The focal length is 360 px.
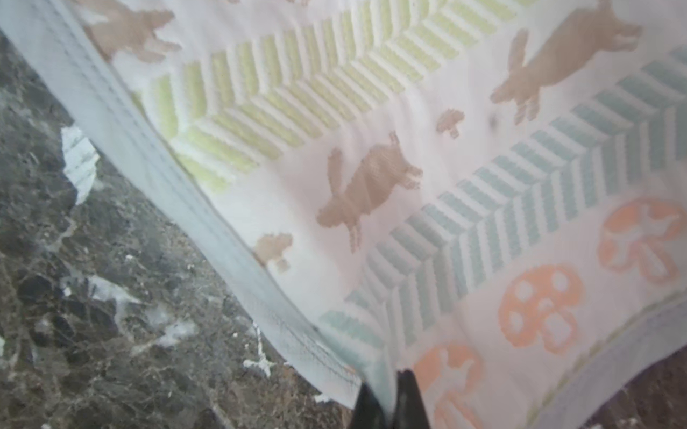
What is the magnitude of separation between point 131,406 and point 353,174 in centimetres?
13.5

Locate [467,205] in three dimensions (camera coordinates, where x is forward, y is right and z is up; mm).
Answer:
(127, 46, 3)

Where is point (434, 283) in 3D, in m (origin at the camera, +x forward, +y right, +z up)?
(0.127, 0.033, -0.023)

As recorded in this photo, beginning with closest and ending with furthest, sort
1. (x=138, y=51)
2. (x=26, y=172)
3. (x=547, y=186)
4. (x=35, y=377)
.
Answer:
1. (x=138, y=51)
2. (x=547, y=186)
3. (x=26, y=172)
4. (x=35, y=377)

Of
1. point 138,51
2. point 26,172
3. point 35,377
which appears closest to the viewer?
point 138,51

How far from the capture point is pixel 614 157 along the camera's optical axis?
12.2 centimetres

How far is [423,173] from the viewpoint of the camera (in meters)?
0.125

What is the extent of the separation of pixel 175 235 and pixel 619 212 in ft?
0.563

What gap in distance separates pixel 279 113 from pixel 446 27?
0.206 ft

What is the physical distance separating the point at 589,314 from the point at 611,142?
0.062 metres

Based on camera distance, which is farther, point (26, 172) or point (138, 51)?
point (26, 172)

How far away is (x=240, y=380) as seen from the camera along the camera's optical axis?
0.164m

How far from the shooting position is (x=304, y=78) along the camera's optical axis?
11.3 centimetres

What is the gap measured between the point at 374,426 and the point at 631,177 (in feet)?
0.410

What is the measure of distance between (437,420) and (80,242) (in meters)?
0.144

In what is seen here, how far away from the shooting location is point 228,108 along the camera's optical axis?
10.5 centimetres

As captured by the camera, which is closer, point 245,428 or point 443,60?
point 443,60

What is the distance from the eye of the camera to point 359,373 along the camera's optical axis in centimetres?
8.8

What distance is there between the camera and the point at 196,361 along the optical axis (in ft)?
0.534

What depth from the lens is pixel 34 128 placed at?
0.143 metres

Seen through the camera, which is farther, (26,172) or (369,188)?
(26,172)

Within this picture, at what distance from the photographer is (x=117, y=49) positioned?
10.1 centimetres

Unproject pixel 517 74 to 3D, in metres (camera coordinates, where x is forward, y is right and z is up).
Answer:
(0.119, 0.062, 0.046)
